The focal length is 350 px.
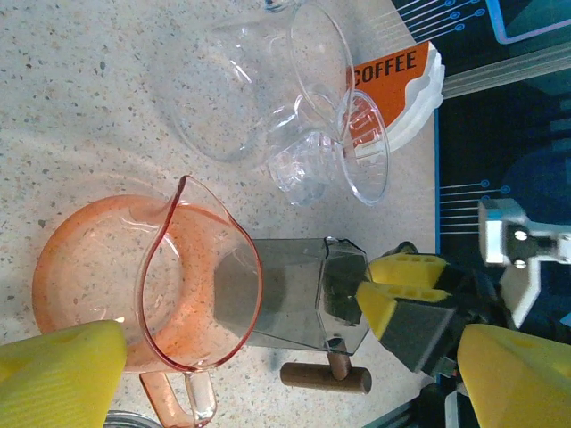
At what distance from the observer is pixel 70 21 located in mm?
205

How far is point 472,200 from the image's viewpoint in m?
0.786

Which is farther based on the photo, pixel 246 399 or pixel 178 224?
pixel 246 399

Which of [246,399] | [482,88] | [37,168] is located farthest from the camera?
[482,88]

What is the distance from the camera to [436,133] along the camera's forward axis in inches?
33.45

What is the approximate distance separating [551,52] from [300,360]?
817 mm

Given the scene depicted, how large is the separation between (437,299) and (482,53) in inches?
29.38

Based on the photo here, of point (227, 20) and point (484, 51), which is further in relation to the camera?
point (484, 51)

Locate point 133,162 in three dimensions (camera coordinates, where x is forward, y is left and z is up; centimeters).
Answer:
(23.0, 10.1, 3.4)

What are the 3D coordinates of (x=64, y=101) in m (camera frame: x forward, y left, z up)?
(0.200, 0.128, 0.065)

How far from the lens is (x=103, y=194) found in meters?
0.214

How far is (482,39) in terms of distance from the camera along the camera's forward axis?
0.722 meters

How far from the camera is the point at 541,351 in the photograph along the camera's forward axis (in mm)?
72

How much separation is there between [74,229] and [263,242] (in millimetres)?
135

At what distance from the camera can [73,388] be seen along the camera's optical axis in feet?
0.240

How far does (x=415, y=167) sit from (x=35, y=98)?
24.80 inches

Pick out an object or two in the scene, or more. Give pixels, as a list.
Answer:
- orange pitcher [135,285]
- clear glass dripper [356,154]

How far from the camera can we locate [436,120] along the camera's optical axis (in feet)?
2.826
